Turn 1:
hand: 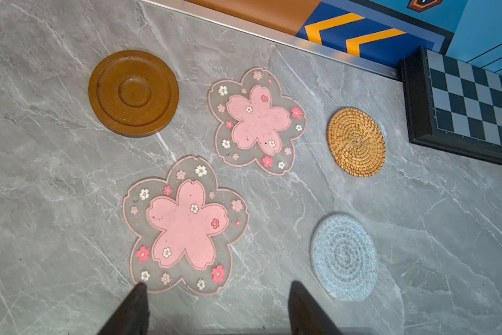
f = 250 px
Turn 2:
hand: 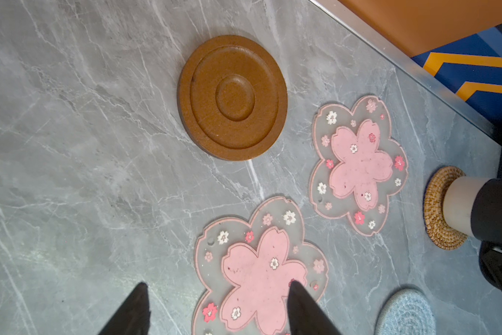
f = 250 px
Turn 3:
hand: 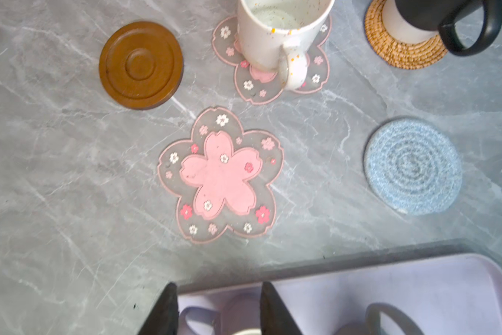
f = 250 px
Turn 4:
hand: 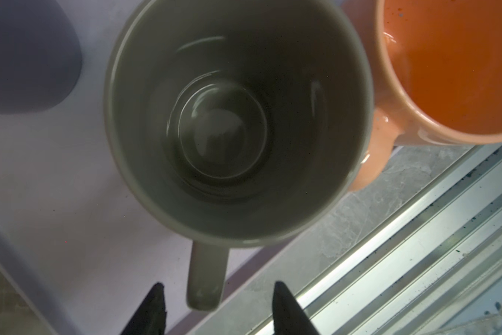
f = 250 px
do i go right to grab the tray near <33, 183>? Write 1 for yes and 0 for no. 0
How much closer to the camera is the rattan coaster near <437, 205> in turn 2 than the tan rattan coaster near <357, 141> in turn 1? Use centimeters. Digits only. 6.1
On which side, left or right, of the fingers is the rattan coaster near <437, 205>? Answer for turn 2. right
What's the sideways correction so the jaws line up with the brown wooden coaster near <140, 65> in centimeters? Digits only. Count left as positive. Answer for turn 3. 9.7
